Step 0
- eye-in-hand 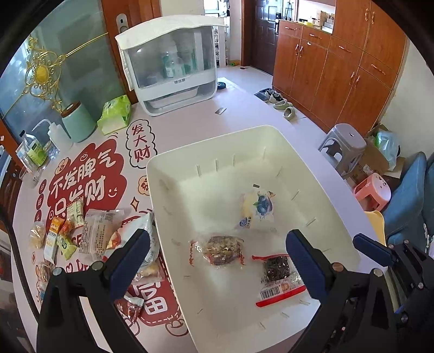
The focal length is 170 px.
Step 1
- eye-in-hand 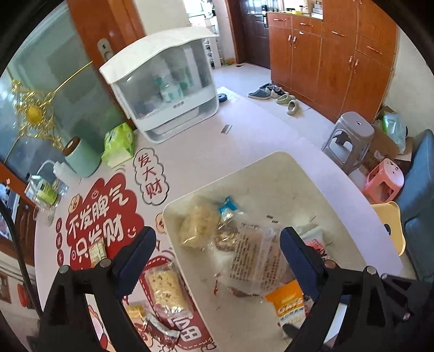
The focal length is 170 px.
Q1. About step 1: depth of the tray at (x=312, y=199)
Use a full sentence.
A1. Measured from the camera, the tray at (x=312, y=199) is 24.7 cm away.

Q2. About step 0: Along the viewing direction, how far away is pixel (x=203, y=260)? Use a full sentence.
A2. Pixel (x=203, y=260) is at a depth of 24.4 cm.

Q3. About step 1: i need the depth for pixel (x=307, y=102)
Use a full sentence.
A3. The depth of pixel (x=307, y=102) is 148.6 cm.

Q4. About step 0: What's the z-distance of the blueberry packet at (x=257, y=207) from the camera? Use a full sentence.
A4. The camera's distance to the blueberry packet at (x=257, y=207) comes out to 24.2 cm.

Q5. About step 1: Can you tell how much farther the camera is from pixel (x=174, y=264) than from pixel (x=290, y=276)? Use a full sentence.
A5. Pixel (x=174, y=264) is more remote from the camera than pixel (x=290, y=276) by 9.5 cm.

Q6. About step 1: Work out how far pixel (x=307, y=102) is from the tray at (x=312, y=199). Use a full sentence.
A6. distance from pixel (x=307, y=102) to the tray at (x=312, y=199) is roughly 175.5 cm

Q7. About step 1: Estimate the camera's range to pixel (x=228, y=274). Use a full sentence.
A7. As far as I can tell, pixel (x=228, y=274) is 20.5 cm from the camera.

